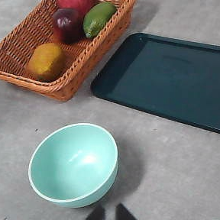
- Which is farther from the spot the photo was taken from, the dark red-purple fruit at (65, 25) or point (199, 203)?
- The dark red-purple fruit at (65, 25)
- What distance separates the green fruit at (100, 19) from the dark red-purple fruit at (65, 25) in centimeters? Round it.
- Approximately 7 centimetres
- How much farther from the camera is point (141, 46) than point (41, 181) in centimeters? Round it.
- Approximately 19 centimetres
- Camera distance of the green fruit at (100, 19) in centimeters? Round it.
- Approximately 63 centimetres
